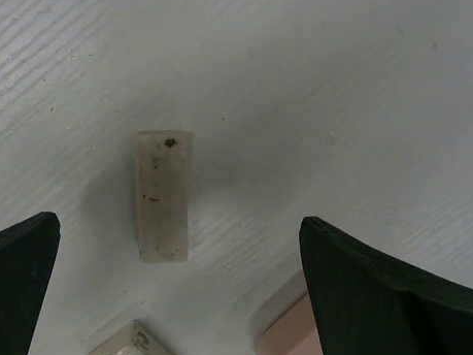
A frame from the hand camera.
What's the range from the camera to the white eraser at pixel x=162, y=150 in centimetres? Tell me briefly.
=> 15.4 cm or so.
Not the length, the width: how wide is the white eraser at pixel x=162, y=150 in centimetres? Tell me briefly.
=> 2.0 cm wide.
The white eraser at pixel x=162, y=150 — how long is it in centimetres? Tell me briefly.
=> close to 5.4 cm
